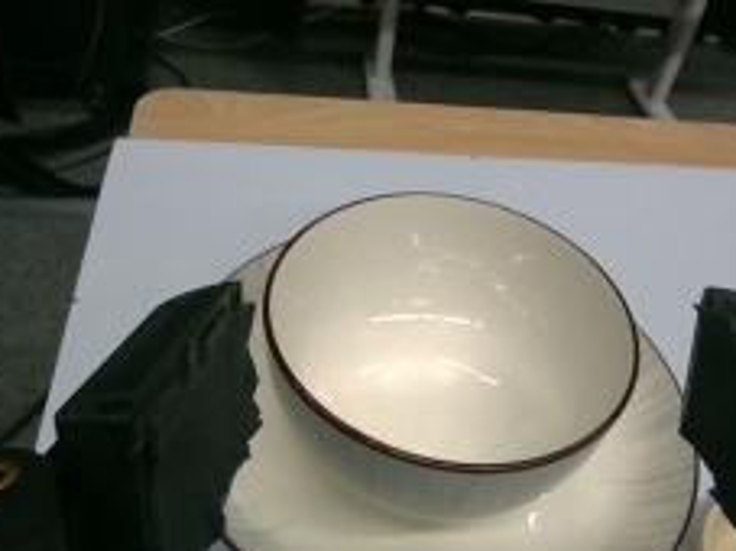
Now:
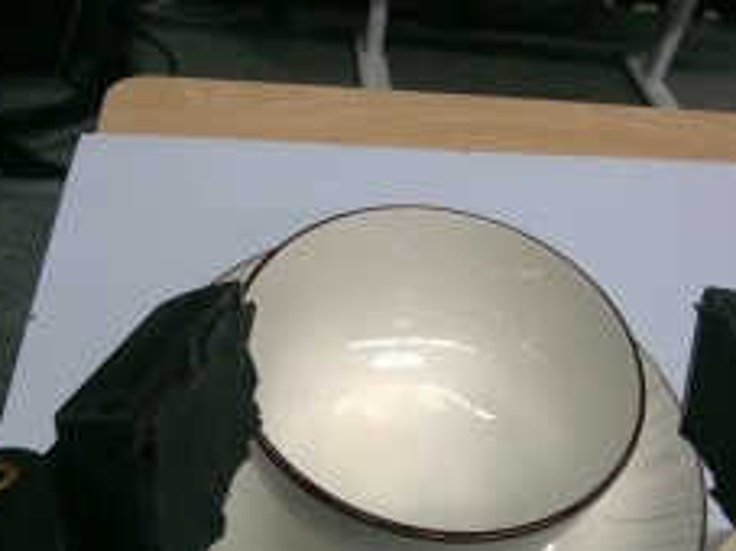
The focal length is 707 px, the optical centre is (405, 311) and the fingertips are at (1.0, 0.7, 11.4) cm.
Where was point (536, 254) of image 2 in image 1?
[540, 236]
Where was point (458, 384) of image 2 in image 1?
[469, 356]
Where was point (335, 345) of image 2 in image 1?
[358, 319]
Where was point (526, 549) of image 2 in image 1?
[532, 491]
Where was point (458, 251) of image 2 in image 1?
[468, 235]
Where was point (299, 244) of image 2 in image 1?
[318, 230]
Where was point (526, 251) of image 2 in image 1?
[531, 234]
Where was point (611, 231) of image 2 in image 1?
[611, 229]
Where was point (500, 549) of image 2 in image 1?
[508, 481]
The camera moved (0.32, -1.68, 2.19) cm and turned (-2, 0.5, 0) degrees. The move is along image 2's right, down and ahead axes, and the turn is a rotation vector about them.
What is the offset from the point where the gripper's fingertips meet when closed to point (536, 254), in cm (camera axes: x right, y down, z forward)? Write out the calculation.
Match in image 1: (540, 236)
Lens distortion: small
With the camera's turn undone = (540, 236) rotated by (2, -0.5, 0) degrees = (534, 211)
Shift in y = 211 - 254 = -43 px
Pixels from centre = 211 - 311 = -100 px
Depth = (focal length * move down - pixels from centre * move ahead) / shift = (707 * (-1.68) - (-100) * 2.19) / (-43) = (-1187.76 - (-219)) / (-43) = -968.76 / (-43) = 22.5 cm
Right of the camera = (x - centre x) * depth / focal length = (536 - 405) * 22.5 / 707 = 4.2 cm
Down from the camera = (y - centre y) * depth / focal length = (254 - 311) * 22.5 / 707 = -1.8 cm
Offset = (right, down, depth) - fingertips = (4.2, -1.8, 22.5) - (1.0, 0.7, 11.4) = (3.2, -2.5, 11.1) cm
If I closed now, would that point be between the fingertips? no
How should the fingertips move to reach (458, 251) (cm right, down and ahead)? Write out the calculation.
Match in image 1: (468, 235)
Lens distortion: small
With the camera's turn undone = (468, 235) rotated by (2, -0.5, 0) degrees = (462, 210)
Shift in y = 210 - 251 = -41 px
Pixels from centre = 210 - 311 = -101 px
Depth = (focal length * move down - pixels from centre * move ahead) / shift = (707 * (-1.68) - (-101) * 2.19) / (-41) = (-1187.76 - (-221.19)) / (-41) = -966.57 / (-41) = 23.6 cm
Right of the camera = (x - centre x) * depth / focal length = (458 - 405) * 23.6 / 707 = 1.8 cm
Down from the camera = (y - centre y) * depth / focal length = (251 - 311) * 23.6 / 707 = -2.0 cm
Offset = (right, down, depth) - fingertips = (1.8, -2.0, 23.6) - (1.0, 0.7, 11.4) = (0.8, -2.7, 12.2) cm
If I closed now, would that point be between the fingertips? no
